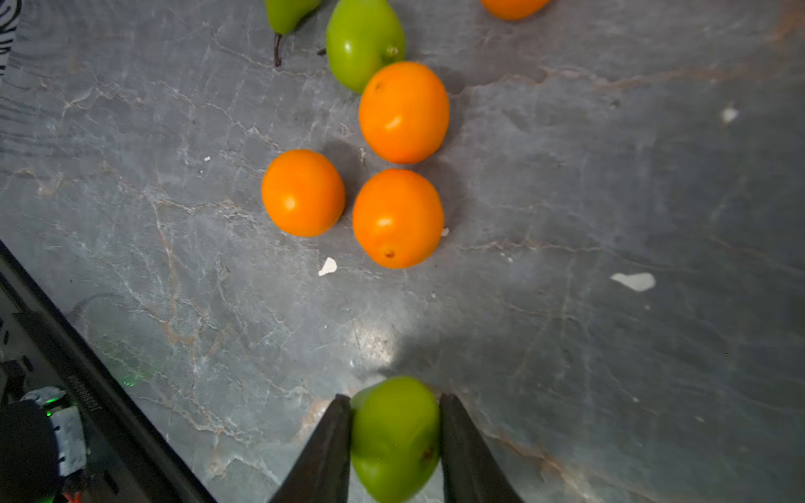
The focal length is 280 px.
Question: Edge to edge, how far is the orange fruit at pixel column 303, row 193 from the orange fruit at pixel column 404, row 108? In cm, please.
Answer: 1.8

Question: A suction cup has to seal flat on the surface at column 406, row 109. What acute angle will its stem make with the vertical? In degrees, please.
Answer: 19

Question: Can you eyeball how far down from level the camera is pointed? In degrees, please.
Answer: 72

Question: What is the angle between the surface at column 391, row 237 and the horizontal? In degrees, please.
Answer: 22

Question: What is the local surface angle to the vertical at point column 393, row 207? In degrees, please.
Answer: 75

